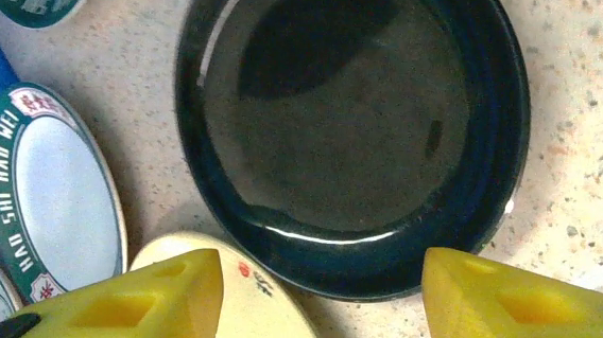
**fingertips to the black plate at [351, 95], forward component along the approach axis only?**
8 cm more.

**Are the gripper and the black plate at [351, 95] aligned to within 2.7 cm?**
yes

